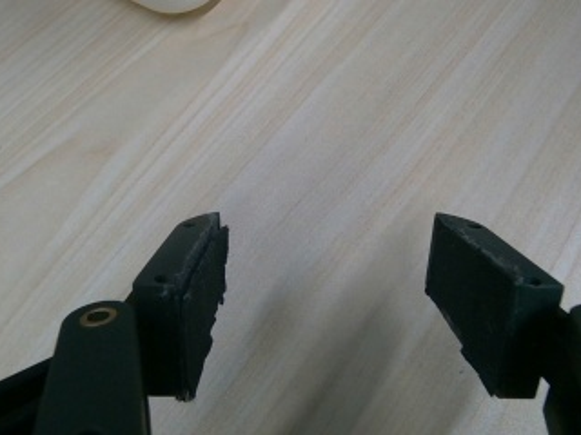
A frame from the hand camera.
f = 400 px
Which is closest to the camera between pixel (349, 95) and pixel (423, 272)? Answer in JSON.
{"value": "pixel (423, 272)"}
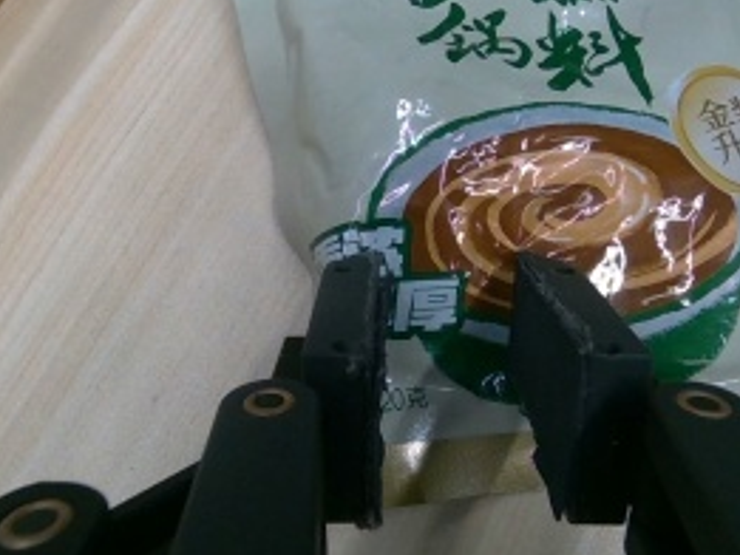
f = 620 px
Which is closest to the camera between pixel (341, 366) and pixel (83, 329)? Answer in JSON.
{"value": "pixel (341, 366)"}
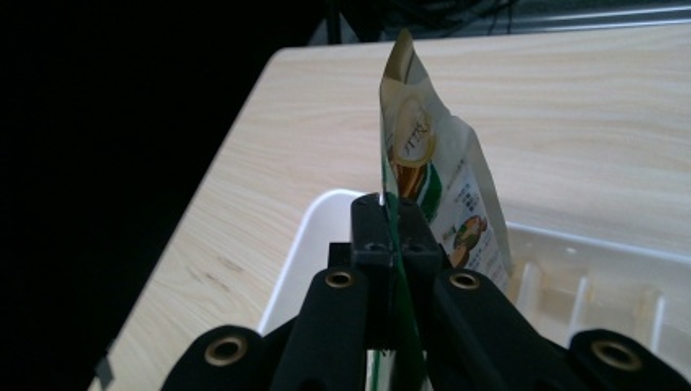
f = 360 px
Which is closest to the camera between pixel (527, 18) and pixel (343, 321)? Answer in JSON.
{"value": "pixel (343, 321)"}
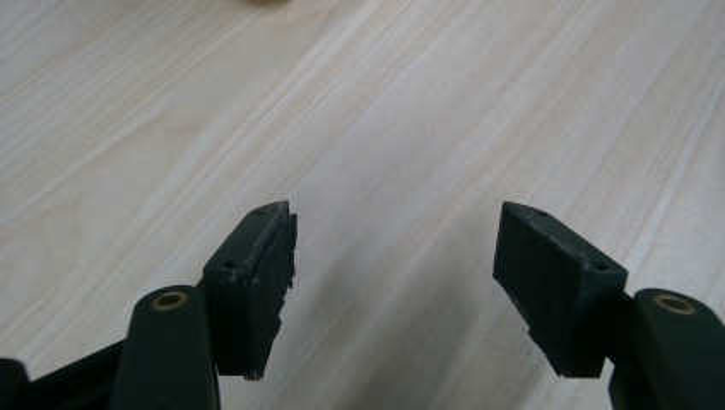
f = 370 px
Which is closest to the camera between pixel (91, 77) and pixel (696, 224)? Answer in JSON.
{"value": "pixel (696, 224)"}
